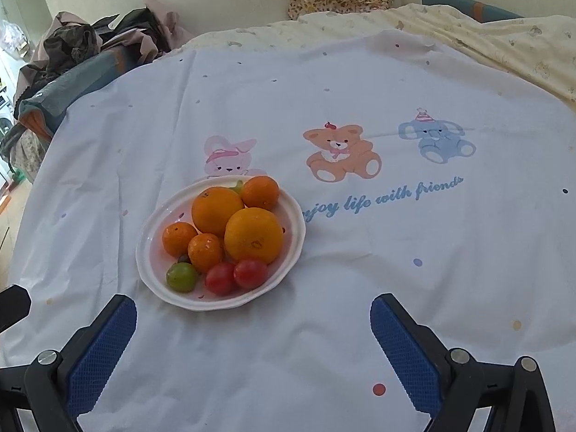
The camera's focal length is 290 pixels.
Does the width of the red tomato at (250, 272) fall short of 2 inches?
A: No
B: Yes

B

Horizontally in the photo, is the path from the red tomato at (250, 272) to the white plate at (152, 262) to the right or to the left?
A: right
B: left

B

Relative to the white plate at (152, 262), is the cloth at (494, 224) on the left or the right in the image?
A: right
B: left

A

Look at the cloth at (494, 224): is the green fruit at (180, 276) to its left or its right in the photo?
A: right
B: left

B

